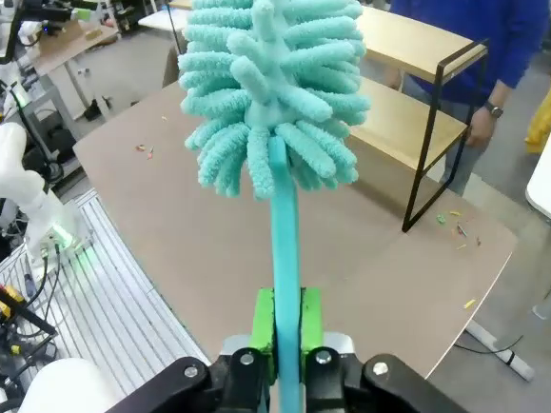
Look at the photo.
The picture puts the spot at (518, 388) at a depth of 103.6 centimeters.
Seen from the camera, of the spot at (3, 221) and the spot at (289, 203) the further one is the spot at (3, 221).
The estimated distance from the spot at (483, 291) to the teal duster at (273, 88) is 61.0 centimeters.
